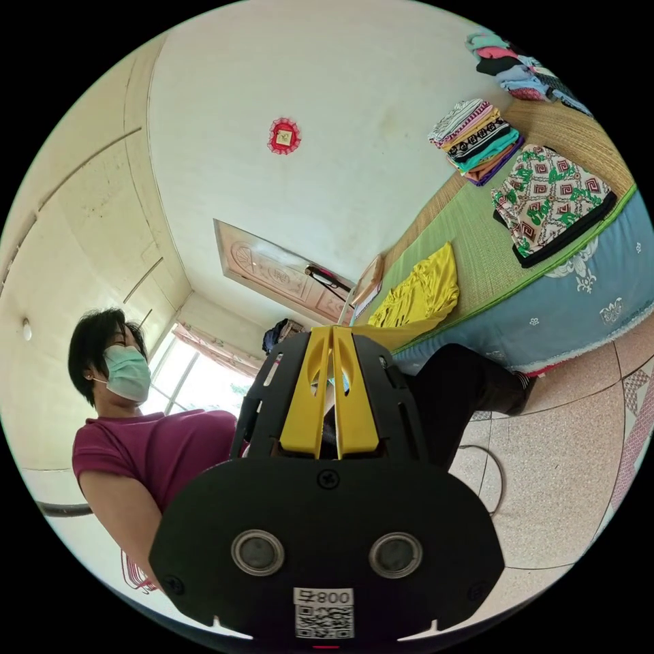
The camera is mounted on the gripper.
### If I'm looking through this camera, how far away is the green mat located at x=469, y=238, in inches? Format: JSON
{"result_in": 22}

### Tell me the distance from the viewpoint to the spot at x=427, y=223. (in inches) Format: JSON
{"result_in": 40}

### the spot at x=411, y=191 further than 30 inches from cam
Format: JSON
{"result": true}

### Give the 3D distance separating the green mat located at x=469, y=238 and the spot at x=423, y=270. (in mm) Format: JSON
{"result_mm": 276}

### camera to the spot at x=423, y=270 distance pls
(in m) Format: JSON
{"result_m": 0.81}

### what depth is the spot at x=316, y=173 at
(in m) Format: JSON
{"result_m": 1.17}

